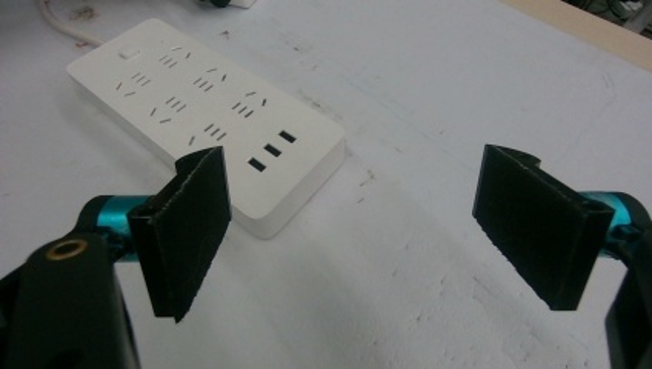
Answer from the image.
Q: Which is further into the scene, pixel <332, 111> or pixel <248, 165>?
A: Looks like pixel <332, 111>.
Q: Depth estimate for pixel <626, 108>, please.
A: 26.6 centimeters, roughly.
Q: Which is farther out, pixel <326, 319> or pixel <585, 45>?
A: That's pixel <585, 45>.
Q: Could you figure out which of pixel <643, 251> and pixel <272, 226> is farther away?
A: Pixel <272, 226> is further.
